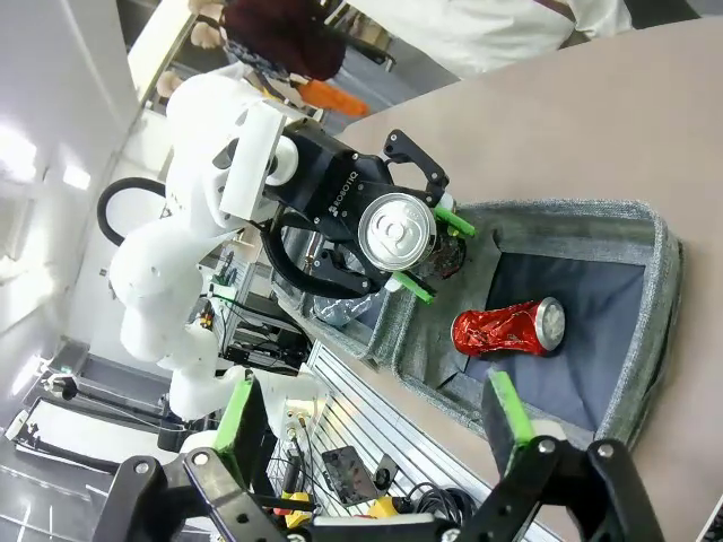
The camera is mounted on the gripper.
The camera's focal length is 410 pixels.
which of the silver can and the counter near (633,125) does the camera see from farther away the counter
open gripper how much for the silver can? 0.056 m
